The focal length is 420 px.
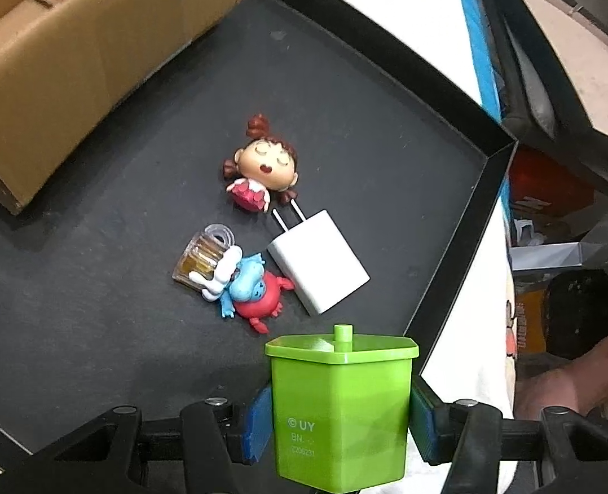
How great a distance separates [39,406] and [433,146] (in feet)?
0.990

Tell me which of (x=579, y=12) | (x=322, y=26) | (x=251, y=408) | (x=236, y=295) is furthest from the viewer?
(x=579, y=12)

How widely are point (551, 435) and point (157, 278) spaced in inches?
7.64

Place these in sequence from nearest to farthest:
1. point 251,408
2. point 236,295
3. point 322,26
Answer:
point 251,408 < point 236,295 < point 322,26

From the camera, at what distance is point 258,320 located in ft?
0.733

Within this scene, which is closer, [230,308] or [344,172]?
[230,308]

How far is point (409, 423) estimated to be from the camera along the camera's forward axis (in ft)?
0.369

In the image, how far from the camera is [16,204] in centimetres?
16.4

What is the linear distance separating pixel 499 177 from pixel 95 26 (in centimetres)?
26.3

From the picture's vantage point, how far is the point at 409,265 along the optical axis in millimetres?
262

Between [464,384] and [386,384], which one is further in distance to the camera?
[464,384]

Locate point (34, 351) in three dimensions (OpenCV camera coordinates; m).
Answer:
(-0.141, 0.050, 0.182)

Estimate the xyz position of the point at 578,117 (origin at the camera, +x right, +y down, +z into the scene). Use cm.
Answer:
(28.5, -14.5, 36.3)

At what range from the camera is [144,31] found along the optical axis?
0.180 m

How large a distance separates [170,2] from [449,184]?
21.9 centimetres

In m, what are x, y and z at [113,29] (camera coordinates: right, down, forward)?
(-0.087, -0.099, 0.158)

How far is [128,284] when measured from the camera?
0.680 feet

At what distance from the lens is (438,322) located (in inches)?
8.92

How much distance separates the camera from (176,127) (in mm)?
238

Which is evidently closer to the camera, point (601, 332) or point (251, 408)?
point (251, 408)

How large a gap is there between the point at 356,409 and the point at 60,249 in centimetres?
17.8

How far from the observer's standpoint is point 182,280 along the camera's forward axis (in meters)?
0.208

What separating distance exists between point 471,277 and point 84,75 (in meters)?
0.256
